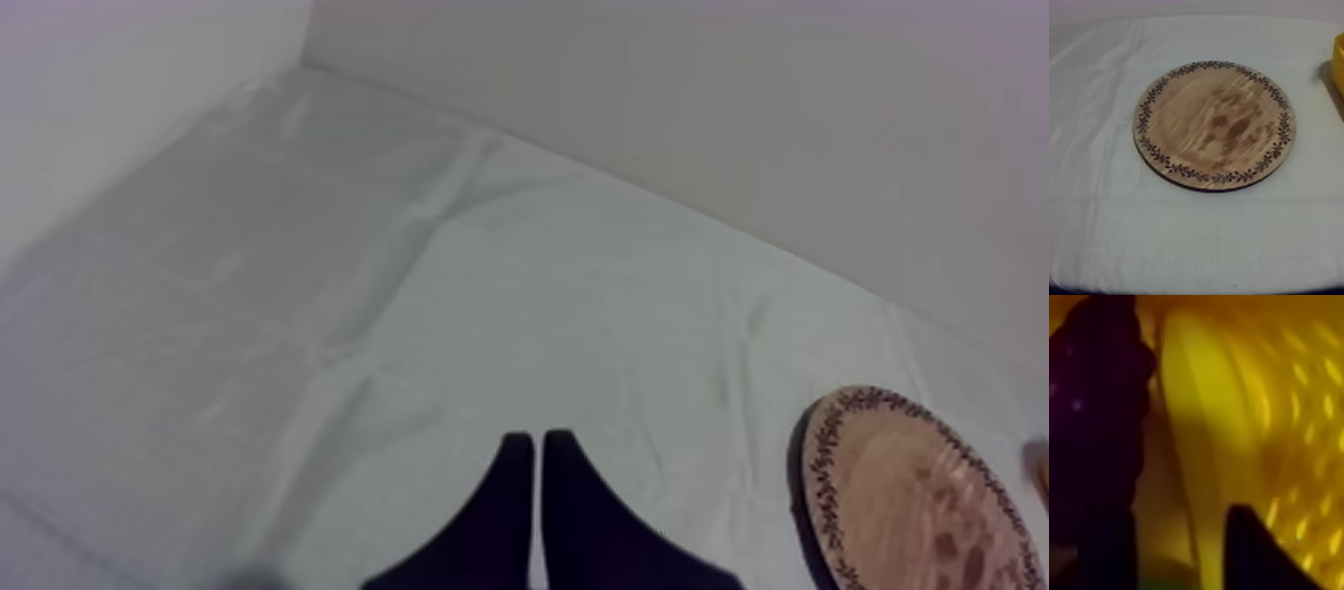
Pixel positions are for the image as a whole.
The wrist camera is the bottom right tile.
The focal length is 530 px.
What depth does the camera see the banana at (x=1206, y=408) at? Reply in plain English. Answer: Close to 0.235 m.
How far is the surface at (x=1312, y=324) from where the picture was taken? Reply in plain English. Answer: The depth is 0.198 m.
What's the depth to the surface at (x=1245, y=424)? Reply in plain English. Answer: I'd estimate 0.242 m.
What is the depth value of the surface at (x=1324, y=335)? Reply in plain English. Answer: I'd say 0.199 m.
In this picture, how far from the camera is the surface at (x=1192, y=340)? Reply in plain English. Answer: It's 0.222 m away.
